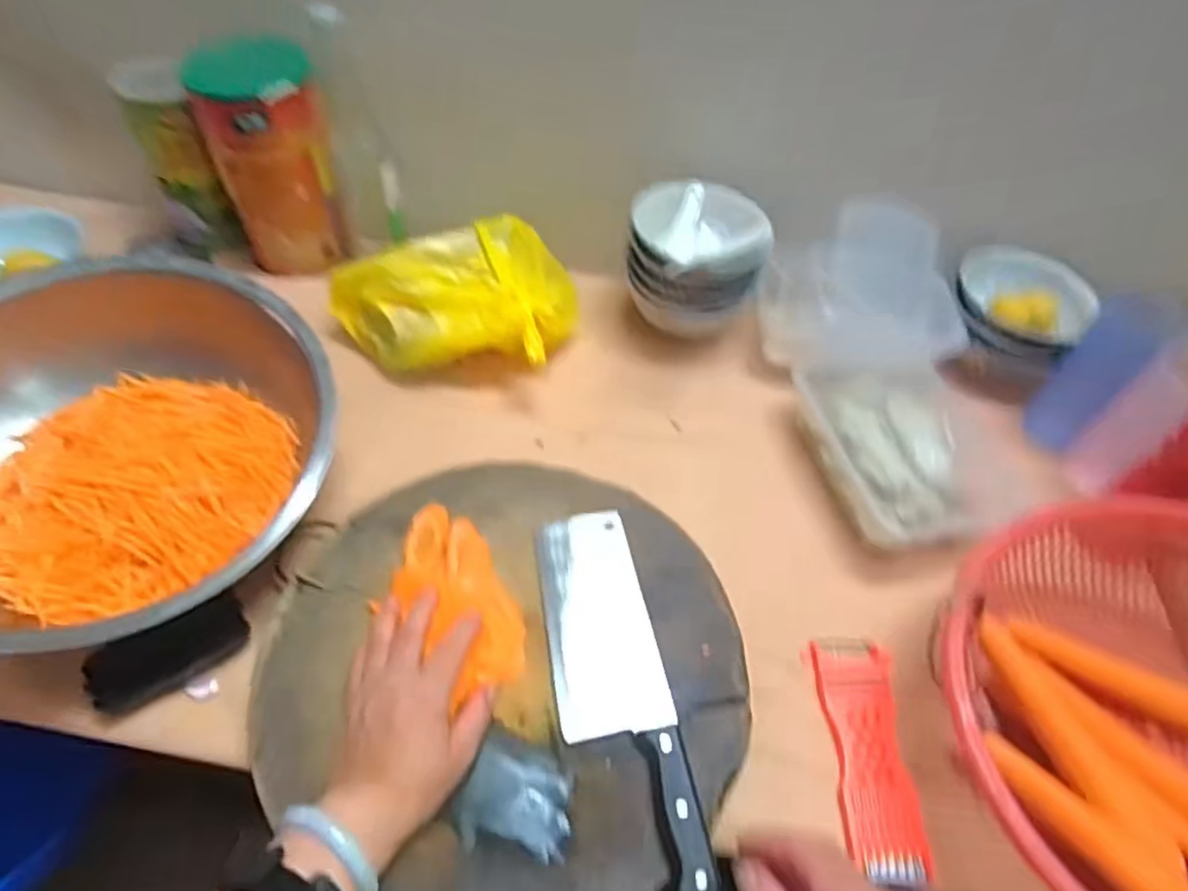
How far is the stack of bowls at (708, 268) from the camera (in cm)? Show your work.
Opposite edges: (699, 180), (699, 337)
Real span: about 18.0 cm
Span in pixels = 337 - 180 = 157 px
Focal length: about 680 px
Distance from the camera = focal length * real span / span in pixels = 680 * 18.0 / 157 = 78.0 cm
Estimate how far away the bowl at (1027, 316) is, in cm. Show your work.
Opposite edges: (957, 302), (1100, 302)
Real span: about 15.6 cm
Span in pixels = 1100 - 957 = 143 px
Distance from the camera = focal length * real span / span in pixels = 680 * 15.6 / 143 = 74.2 cm
